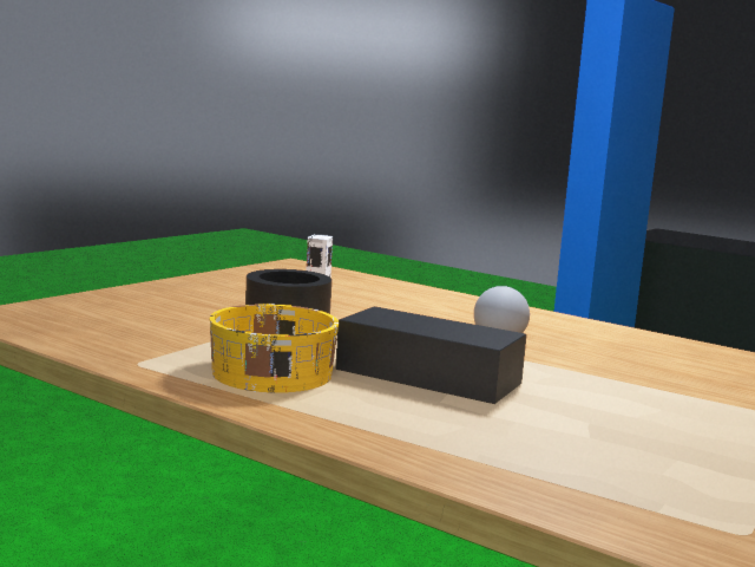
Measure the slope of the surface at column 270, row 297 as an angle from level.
90 degrees
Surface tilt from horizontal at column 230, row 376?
85 degrees
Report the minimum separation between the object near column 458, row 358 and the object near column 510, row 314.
11.4cm
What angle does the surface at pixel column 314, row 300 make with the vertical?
0 degrees
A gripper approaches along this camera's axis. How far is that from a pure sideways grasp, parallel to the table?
12 degrees
